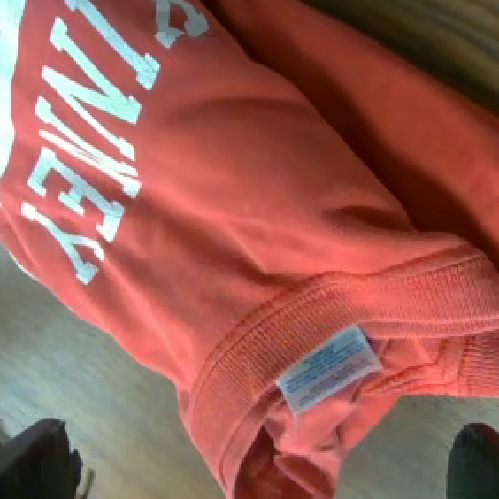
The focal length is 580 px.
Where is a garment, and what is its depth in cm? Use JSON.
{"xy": [239, 183], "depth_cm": 17.3}
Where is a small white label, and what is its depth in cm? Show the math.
Location: (342, 360)
Endpoints: (283, 392), (369, 345)
Apparent span = √((369 - 283)² + (392 - 345)²) = 98 px
Real span ≈ 3.2 cm
Depth = focal length × real span / apparent span = 580 × 3.2 / 98 = 18.9 cm
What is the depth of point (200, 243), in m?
0.201
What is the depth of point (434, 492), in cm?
23.8
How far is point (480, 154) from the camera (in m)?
0.171
